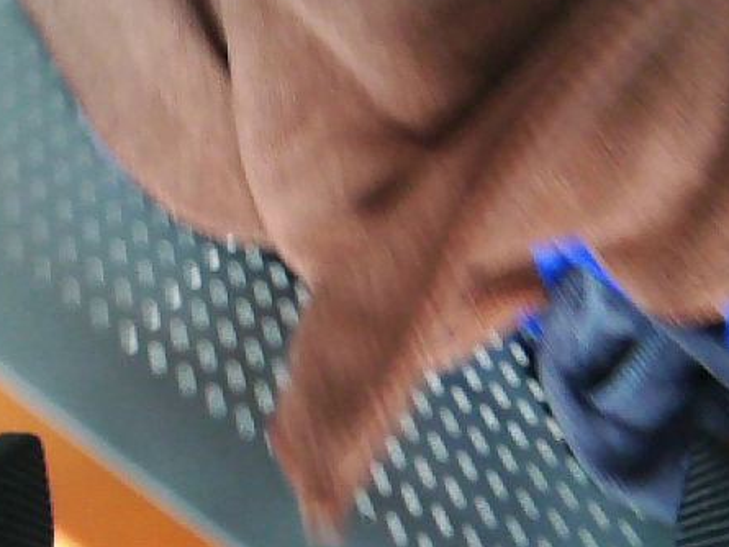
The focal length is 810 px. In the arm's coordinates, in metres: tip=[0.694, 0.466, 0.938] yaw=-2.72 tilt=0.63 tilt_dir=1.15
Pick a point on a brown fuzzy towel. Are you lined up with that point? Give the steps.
Brown fuzzy towel: at (469, 103)
Going straight down, the gripper lands at: (546, 200)
Offset right in the image: about -0.021 m
Offset up in the image: about 0.016 m
Image right, in the arm's axes = (cos(yaw), sin(yaw)) = (cos(-2.72), sin(-2.72)) = (-0.912, -0.409)
Image up, in the arm's axes = (-sin(yaw), cos(yaw)) = (0.409, -0.912)
Move = offset right * image right + offset up * image up = -0.021 * (-0.912, -0.409) + 0.016 * (0.409, -0.912) = (0.026, -0.006) m
New position = tip + move = (0.694, 0.466) + (0.026, -0.006) = (0.720, 0.460) m
Length of the move = sqrt(0.026^2 + (-0.006)^2) = 0.027 m
Lined up (within 0.02 m)? 0.027 >= 0.02, so no
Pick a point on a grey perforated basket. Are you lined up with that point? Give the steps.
Grey perforated basket: at (94, 249)
Going straight down, the gripper lands at: (546, 200)
Offset right in the image: about -0.130 m
Offset up in the image: about -0.063 m
Image right, in the arm's axes = (cos(yaw), sin(yaw)) = (cos(-2.72), sin(-2.72)) = (-0.912, -0.409)
Image up, in the arm's axes = (-sin(yaw), cos(yaw)) = (0.409, -0.912)
Move = offset right * image right + offset up * image up = -0.130 * (-0.912, -0.409) + (-0.063) * (0.409, -0.912) = (0.093, 0.111) m
New position = tip + move = (0.694, 0.466) + (0.093, 0.111) = (0.787, 0.577) m
Length of the move = sqrt(0.093^2 + 0.111^2) = 0.145 m
Lined up (within 0.02 m)? 0.145 >= 0.02, so no
